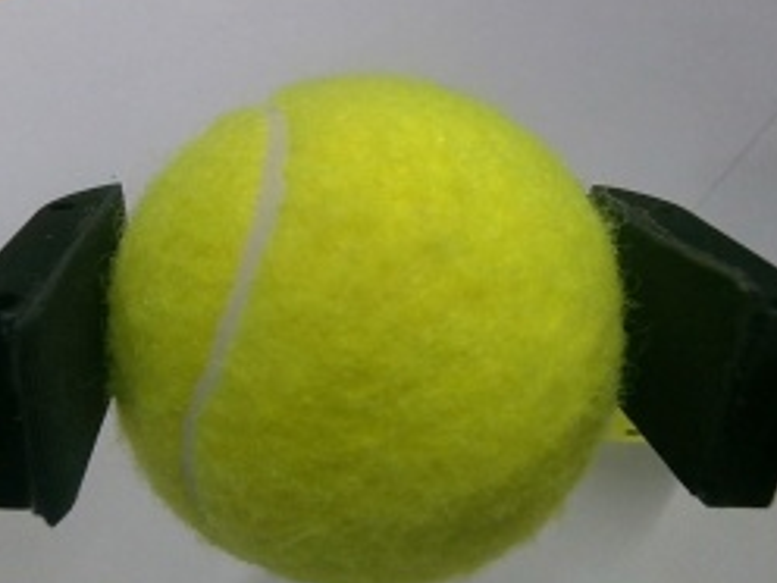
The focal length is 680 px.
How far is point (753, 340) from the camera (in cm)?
7.7
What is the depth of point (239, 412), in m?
0.078
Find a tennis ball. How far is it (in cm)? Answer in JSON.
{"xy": [368, 302], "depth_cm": 7.4}
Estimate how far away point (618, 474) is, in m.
0.220
